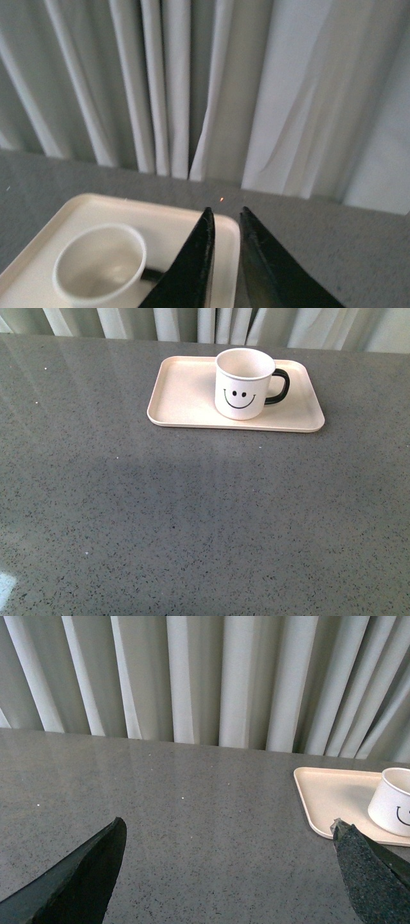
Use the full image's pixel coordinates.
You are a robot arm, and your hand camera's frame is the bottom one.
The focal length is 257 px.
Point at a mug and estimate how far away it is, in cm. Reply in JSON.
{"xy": [392, 799], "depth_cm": 39.7}
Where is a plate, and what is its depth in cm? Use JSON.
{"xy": [330, 796], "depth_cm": 51.8}
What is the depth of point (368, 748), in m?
0.650
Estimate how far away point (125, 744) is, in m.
0.705
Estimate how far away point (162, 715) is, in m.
0.718
